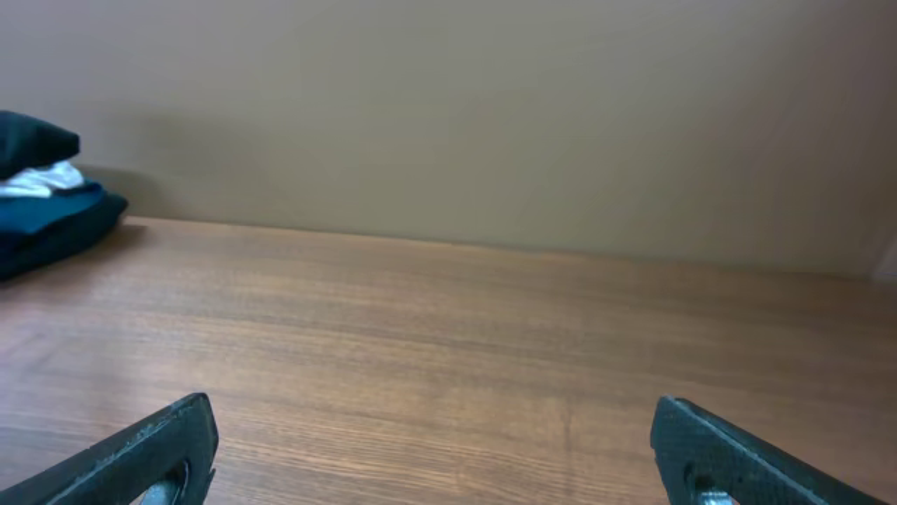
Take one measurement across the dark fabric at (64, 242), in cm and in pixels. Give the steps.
Real size ≈ 4.3 cm
Opposite edges: (54, 223), (71, 254)
Size in the image = √((71 − 54)² + (254 − 223)²) = 35 px
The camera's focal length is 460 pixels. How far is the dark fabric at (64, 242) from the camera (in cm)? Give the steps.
Distance from the camera = focal length × real size ÷ size in the image = 460 × 4.3 ÷ 35 = 56.5 cm
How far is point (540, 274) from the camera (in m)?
0.564
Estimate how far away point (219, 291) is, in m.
0.500
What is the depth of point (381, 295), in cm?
50.4
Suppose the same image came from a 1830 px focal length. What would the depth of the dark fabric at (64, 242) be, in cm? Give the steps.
Distance from the camera = focal length × real size ÷ size in the image = 1830 × 4.3 ÷ 35 = 224.8 cm
